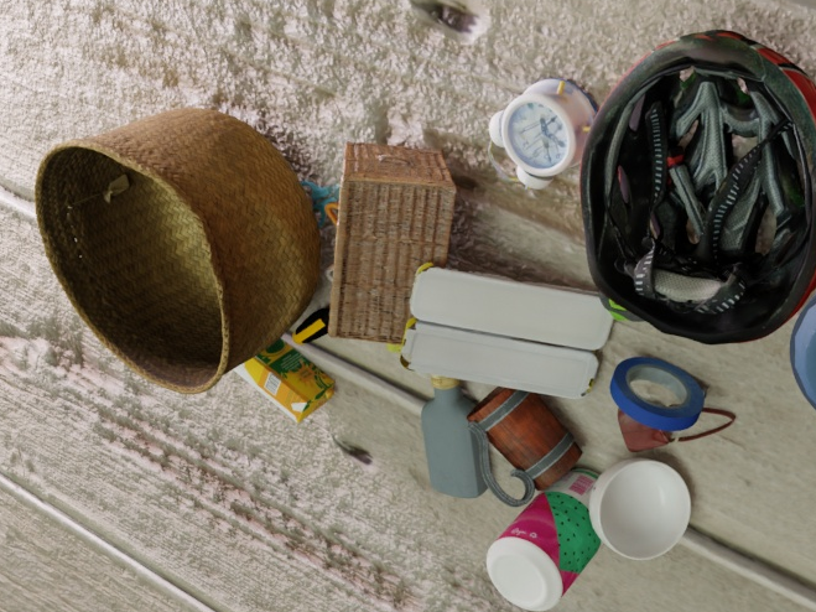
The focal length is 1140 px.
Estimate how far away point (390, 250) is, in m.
1.132
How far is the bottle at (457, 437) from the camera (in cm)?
131.8
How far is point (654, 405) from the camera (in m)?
1.110
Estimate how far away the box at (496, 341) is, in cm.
116.7
